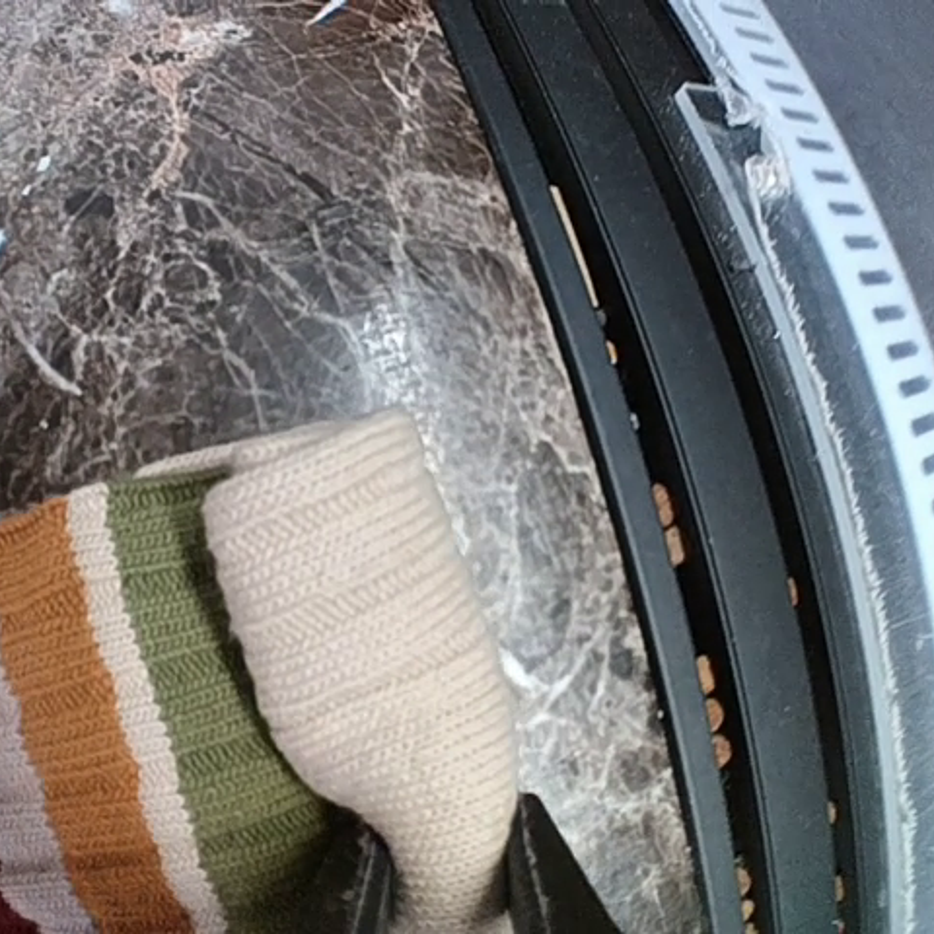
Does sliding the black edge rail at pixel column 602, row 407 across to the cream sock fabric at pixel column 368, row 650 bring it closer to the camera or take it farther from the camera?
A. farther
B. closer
B

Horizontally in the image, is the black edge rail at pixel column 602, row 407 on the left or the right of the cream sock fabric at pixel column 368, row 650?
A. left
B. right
B

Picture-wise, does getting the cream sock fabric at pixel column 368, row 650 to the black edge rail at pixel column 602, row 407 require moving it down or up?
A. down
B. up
B

